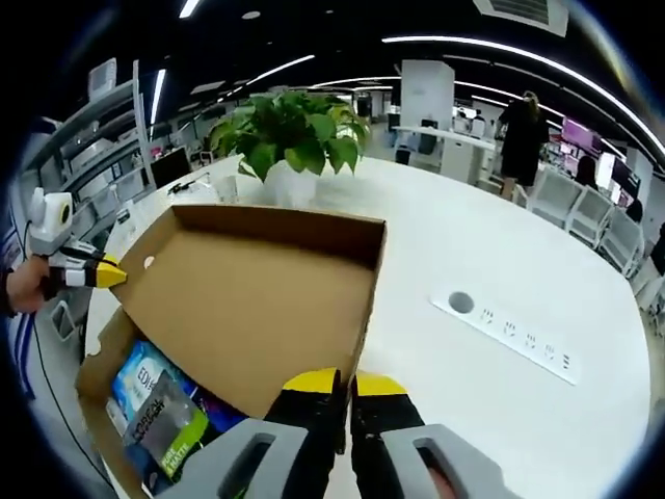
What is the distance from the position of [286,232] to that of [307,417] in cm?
16.7

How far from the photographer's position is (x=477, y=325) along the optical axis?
0.823ft

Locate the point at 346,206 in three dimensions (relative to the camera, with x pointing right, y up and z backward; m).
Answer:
(0.010, 0.147, -0.519)

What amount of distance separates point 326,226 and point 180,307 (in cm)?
16.6

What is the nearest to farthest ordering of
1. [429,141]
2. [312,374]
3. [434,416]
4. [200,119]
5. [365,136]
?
[312,374] → [434,416] → [365,136] → [429,141] → [200,119]

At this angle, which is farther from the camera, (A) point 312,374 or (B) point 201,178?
(B) point 201,178

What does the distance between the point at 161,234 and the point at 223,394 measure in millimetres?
239

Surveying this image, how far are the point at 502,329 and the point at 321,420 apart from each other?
29.3 cm

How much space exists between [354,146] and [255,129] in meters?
0.208

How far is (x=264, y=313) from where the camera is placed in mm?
166

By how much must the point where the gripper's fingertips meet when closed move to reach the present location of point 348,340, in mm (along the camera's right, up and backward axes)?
(-7, 4, -20)

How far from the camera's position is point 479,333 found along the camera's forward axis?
24.1cm

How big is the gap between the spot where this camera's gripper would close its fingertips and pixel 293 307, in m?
0.068

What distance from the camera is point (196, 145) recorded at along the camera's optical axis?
13.784 feet

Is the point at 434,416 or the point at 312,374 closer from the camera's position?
the point at 312,374

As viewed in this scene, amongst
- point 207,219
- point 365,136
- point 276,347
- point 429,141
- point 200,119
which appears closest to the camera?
point 276,347

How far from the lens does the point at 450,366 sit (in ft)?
0.698

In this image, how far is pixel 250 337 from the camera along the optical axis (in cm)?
15.2

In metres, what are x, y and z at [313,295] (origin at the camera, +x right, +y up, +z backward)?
(-0.023, -0.023, -0.172)

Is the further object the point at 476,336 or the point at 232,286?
the point at 476,336

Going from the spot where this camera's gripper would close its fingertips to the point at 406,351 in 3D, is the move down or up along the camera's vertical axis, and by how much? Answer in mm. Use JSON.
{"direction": "down", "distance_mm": 43}

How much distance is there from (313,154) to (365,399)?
17.18 inches

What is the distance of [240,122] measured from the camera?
302 millimetres

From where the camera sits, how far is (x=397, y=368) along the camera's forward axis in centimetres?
21.9

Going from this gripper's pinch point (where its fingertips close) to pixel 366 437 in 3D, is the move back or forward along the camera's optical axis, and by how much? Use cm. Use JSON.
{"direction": "back", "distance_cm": 7.4}

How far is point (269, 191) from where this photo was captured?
507 millimetres

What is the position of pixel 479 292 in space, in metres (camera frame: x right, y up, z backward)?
(0.215, -0.040, -0.296)
